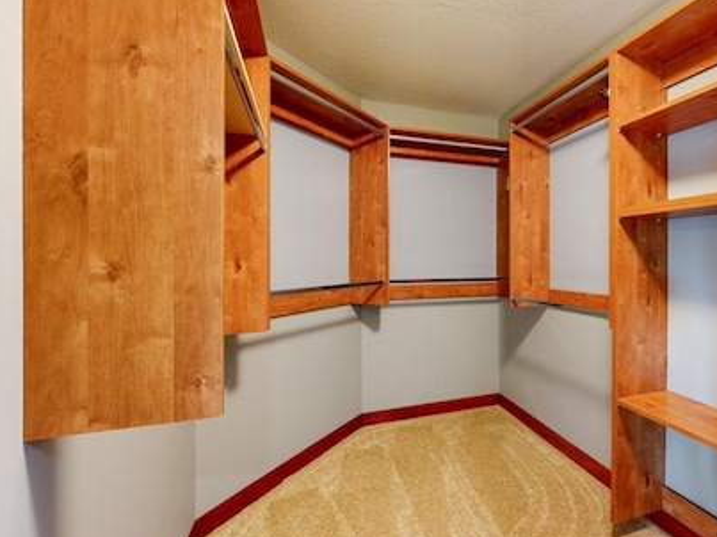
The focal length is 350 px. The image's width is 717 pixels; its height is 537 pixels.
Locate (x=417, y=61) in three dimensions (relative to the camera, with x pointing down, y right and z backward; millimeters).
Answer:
(-1253, 390, -2020)

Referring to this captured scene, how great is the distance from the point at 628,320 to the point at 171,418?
65.0 inches

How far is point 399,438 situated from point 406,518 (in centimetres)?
71

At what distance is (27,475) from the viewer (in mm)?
767

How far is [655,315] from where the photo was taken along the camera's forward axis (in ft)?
4.48

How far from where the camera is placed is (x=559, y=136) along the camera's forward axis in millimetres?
2037

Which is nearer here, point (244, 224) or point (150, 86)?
point (150, 86)

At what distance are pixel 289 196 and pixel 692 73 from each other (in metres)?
2.01

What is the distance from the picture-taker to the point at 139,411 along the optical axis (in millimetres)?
716

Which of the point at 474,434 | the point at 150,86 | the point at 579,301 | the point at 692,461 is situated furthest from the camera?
the point at 474,434

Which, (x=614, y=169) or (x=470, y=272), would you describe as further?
(x=470, y=272)

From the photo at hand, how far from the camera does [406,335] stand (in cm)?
270

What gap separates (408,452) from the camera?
2238mm

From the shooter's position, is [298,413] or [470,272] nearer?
[298,413]

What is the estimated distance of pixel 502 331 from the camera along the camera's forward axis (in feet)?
9.02

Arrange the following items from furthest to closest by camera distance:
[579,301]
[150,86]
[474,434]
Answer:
1. [474,434]
2. [579,301]
3. [150,86]

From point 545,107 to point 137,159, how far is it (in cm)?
195

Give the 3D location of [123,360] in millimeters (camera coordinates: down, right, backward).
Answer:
(157, -390, -709)

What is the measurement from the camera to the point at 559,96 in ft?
5.55

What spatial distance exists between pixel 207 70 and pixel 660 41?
1.70 metres

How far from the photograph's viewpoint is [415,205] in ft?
8.64

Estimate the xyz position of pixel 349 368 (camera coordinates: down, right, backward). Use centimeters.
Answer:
(70, 0, -254)

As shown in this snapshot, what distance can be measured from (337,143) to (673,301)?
205cm
